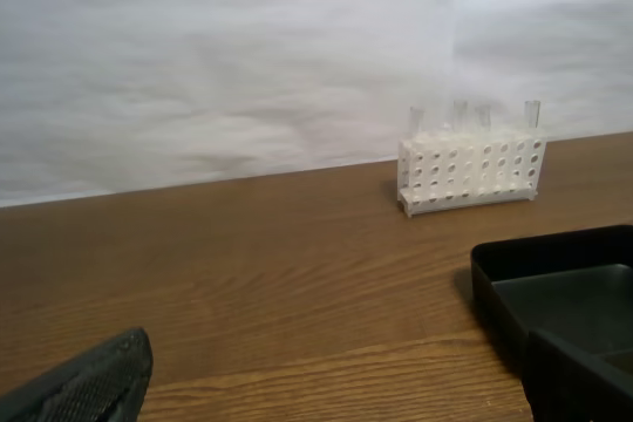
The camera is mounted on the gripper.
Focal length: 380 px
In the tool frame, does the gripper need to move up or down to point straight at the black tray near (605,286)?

down

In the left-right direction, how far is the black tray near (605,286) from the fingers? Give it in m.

0.244 right

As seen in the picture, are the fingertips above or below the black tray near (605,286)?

below

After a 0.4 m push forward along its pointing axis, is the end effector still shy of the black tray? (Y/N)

N

